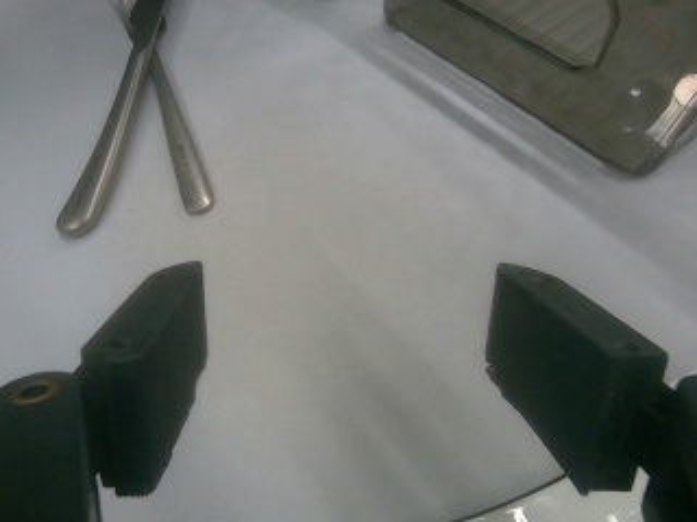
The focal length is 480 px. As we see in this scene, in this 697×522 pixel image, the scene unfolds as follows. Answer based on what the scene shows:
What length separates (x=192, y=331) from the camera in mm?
85

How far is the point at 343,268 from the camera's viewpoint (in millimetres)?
182

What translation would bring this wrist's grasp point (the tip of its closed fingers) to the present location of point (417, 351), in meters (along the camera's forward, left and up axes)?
(0.053, -0.025, -0.024)

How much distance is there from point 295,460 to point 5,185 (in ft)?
0.625

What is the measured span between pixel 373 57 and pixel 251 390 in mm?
173

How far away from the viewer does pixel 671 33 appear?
0.148m

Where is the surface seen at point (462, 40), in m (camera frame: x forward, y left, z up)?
(0.214, -0.050, 0.098)

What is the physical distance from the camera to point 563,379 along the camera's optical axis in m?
0.079

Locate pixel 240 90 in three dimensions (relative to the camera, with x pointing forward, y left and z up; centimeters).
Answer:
(23.5, 5.5, 8.6)

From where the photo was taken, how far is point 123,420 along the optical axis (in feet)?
0.205

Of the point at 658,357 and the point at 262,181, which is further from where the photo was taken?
the point at 262,181

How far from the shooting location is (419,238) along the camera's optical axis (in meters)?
0.187

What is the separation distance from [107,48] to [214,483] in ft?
0.800

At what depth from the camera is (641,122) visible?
6.82 inches

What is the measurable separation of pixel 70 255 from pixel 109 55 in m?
0.133

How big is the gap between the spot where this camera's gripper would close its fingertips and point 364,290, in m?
0.065

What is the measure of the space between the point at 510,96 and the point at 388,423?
0.489 feet

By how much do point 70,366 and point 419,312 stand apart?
5.16 inches

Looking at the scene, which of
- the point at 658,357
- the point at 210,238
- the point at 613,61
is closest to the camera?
the point at 658,357

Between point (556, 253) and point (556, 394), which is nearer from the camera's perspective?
point (556, 394)

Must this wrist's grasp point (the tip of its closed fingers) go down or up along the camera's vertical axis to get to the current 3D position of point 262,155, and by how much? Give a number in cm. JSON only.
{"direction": "up", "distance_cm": 5.5}

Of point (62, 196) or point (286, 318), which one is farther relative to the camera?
point (62, 196)

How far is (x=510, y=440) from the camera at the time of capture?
0.151 metres

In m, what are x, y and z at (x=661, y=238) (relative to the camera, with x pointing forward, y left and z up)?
(0.182, -0.113, 0.008)

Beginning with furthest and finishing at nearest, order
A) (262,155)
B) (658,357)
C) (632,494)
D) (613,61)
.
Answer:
(262,155)
(613,61)
(632,494)
(658,357)

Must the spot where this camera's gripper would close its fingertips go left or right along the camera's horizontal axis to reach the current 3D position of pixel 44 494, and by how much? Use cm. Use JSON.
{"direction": "left", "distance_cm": 2.9}

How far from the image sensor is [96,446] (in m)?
0.063
